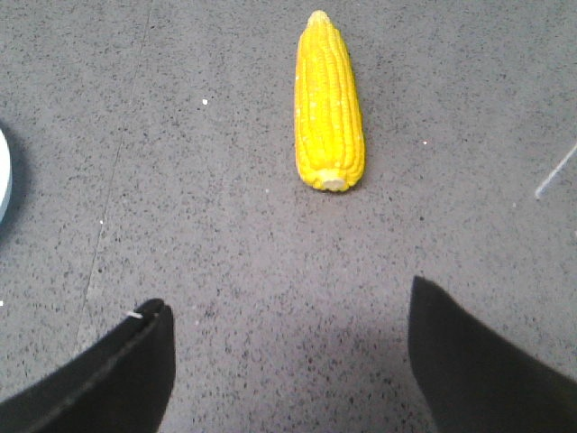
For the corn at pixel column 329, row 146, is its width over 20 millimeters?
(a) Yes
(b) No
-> a
